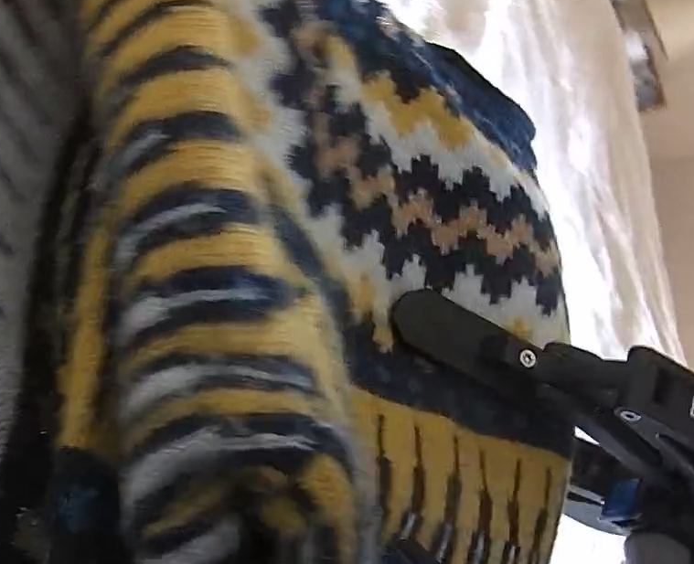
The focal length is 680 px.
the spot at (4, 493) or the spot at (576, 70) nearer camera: spot at (4, 493)
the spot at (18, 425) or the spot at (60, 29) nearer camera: spot at (18, 425)
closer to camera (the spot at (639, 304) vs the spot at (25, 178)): spot at (25, 178)
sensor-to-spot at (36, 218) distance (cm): 10.1
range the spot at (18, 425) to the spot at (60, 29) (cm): 7.3
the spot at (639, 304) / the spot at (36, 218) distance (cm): 68.5
